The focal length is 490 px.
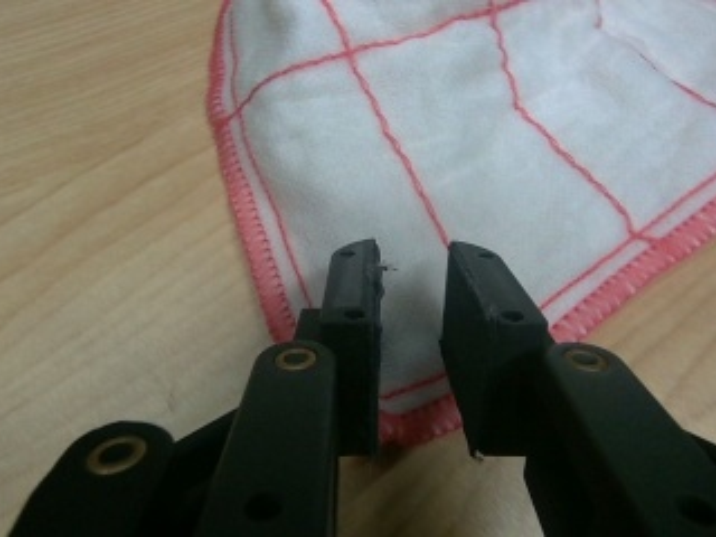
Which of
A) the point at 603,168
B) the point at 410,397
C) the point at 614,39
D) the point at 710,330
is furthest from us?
the point at 614,39

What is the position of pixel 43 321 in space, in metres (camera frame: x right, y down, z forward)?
(-0.073, 0.012, 0.113)

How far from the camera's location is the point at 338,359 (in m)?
0.075

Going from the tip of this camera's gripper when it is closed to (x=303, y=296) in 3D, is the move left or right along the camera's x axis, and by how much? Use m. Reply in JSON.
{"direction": "left", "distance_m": 0.023}

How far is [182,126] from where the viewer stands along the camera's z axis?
0.459 ft

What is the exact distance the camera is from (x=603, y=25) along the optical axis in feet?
0.532

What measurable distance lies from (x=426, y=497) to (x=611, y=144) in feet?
0.363

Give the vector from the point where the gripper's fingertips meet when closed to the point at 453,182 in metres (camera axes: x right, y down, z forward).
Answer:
(0.013, -0.030, 0.011)

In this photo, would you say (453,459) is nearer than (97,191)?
Yes

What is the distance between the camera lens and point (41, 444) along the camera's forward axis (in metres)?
0.101

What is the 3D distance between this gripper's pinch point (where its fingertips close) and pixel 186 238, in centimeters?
5.8

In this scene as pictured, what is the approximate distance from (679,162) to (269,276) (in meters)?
0.120

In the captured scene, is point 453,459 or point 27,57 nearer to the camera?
point 453,459

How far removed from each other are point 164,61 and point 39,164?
0.159ft

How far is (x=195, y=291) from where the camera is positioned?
0.383ft

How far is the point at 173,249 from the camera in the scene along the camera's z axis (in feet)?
0.399

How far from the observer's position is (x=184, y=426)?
0.103m

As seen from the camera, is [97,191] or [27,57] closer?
[97,191]

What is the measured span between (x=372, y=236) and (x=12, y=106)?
11.6 cm

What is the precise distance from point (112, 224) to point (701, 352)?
147 millimetres

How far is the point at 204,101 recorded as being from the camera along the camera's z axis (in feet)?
0.473

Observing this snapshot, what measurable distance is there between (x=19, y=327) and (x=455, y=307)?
98mm

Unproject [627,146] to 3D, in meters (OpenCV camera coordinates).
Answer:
(0.079, -0.036, 0.139)

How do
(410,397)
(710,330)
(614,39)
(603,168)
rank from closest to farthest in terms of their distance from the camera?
(410,397)
(710,330)
(603,168)
(614,39)

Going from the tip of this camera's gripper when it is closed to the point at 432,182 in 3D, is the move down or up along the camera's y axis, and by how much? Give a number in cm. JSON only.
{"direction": "up", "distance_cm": 2.9}

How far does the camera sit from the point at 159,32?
15.8cm

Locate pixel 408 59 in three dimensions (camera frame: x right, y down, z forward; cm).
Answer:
(1.6, -6.4, 14.9)
